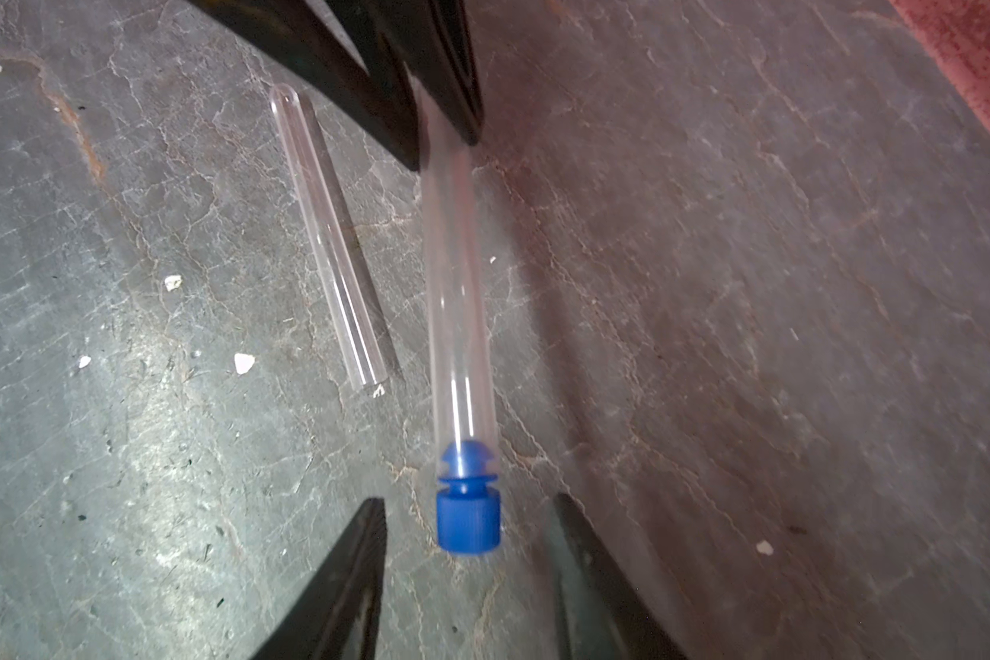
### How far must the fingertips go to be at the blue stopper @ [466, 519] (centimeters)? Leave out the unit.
0.8

